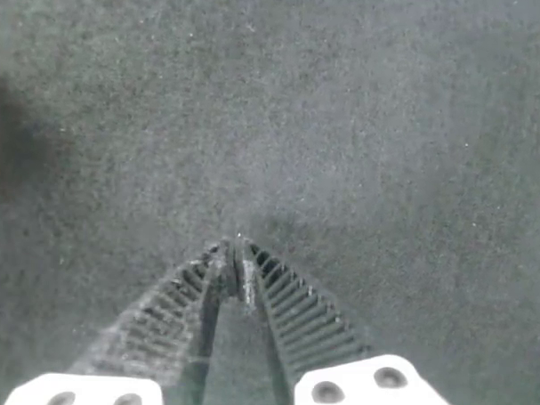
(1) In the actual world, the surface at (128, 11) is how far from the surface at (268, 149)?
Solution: 0.067 meters.
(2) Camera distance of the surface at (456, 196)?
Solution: 0.145 meters.
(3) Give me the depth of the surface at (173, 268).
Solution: 0.135 meters.
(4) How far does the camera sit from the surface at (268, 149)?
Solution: 0.140 meters.
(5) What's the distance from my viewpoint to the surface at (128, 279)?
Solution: 0.137 meters.
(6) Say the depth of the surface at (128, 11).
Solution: 0.137 meters.
